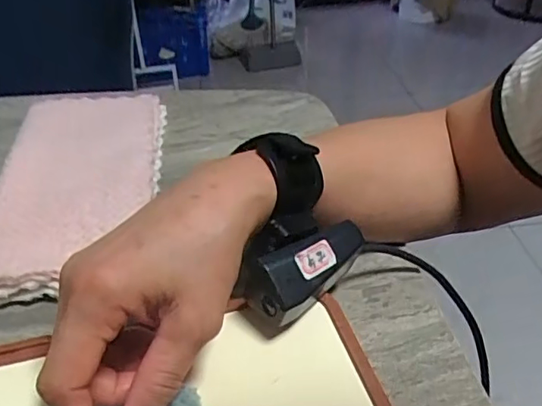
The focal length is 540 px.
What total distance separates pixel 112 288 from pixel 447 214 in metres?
0.232

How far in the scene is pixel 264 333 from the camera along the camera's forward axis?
0.281m

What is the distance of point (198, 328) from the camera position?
0.753ft

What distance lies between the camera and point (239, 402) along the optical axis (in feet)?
0.830

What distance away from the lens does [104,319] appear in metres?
0.212

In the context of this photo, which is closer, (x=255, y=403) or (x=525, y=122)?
(x=255, y=403)

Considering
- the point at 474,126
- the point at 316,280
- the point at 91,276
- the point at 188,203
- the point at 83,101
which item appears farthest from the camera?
the point at 83,101

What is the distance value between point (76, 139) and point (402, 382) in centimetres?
30.8

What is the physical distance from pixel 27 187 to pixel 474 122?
1.029 ft

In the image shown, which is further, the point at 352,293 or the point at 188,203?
the point at 352,293

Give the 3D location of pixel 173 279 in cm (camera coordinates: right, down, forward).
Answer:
(-4.1, 3.2, 22.4)

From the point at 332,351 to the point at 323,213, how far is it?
0.076 metres

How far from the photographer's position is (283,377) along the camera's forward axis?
263 mm

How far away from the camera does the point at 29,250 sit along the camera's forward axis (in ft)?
1.104

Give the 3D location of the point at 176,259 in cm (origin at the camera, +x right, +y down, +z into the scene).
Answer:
(-4.0, 2.4, 22.7)

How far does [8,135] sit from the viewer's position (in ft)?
1.550

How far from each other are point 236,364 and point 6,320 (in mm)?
149

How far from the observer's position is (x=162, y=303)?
0.743ft

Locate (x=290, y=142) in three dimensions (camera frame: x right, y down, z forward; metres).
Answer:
(0.011, -0.033, 0.290)

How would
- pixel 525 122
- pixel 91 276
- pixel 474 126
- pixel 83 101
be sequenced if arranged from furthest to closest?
pixel 83 101
pixel 474 126
pixel 525 122
pixel 91 276

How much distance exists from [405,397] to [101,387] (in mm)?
149

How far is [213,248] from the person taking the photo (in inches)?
9.32

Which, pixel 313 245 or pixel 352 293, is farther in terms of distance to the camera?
pixel 352 293
